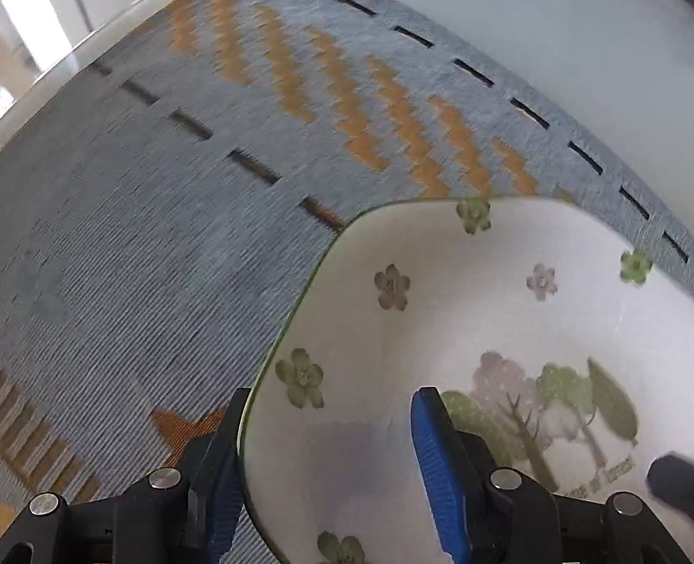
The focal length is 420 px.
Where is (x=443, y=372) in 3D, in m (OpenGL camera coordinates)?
(0.036, -0.033, -0.151)

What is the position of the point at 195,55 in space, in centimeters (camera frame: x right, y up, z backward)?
(-7.7, 11.7, -18.5)

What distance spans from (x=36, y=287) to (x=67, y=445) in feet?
0.218

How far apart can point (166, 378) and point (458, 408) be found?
107 mm

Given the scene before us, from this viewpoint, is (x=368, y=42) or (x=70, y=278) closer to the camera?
(x=70, y=278)

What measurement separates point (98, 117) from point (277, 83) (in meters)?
0.089

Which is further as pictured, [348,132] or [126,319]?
[348,132]

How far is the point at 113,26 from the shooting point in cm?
18.7

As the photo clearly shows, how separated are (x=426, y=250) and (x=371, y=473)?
3.32 inches

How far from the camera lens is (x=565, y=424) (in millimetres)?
154

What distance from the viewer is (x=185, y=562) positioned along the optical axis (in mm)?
61

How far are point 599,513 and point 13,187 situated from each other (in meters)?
0.249

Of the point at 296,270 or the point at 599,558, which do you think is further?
the point at 296,270

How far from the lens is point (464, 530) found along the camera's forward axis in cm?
6.8

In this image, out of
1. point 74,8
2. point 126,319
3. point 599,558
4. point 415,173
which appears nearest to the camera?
point 599,558

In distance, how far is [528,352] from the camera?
162 mm

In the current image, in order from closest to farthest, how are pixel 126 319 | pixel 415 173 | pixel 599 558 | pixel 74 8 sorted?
pixel 599 558
pixel 126 319
pixel 415 173
pixel 74 8

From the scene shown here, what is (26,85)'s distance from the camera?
0.171m

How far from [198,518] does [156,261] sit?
0.362 feet

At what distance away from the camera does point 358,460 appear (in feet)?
0.434

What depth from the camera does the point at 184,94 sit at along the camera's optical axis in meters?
0.177

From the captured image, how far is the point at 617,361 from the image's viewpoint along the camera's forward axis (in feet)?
0.546

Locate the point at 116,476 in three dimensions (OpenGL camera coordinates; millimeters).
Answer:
(-85, -71, -127)
